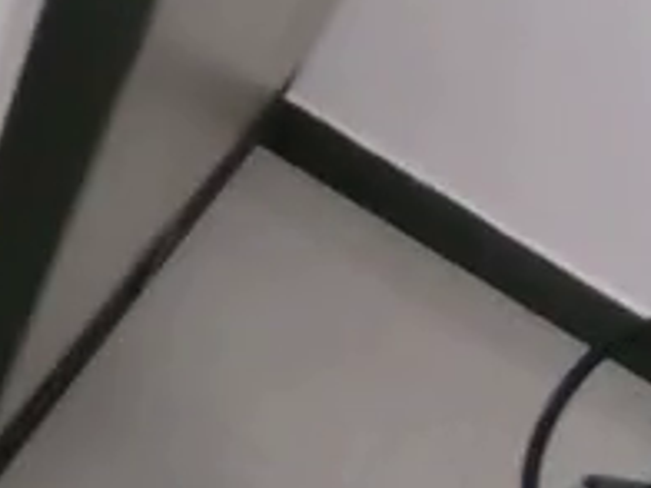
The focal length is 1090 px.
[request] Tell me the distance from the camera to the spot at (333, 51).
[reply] Somewhere near 1.100 metres.
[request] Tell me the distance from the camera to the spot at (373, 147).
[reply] Somewhere near 1.144 metres.
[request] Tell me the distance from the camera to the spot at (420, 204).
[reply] Somewhere near 1.160 metres.
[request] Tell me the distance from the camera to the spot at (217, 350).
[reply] Somewhere near 0.972 metres.
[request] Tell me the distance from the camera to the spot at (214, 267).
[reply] Somewhere near 1.033 metres.
